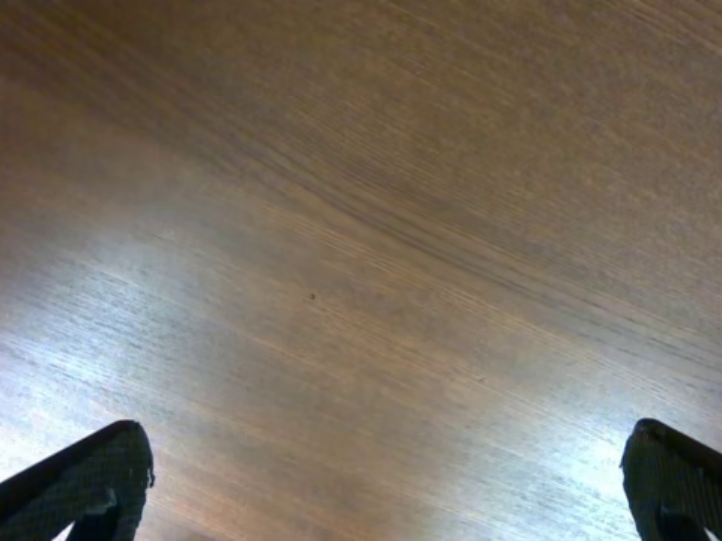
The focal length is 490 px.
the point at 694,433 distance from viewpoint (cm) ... 31.5
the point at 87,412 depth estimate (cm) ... 38.3
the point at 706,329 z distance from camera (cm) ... 29.1
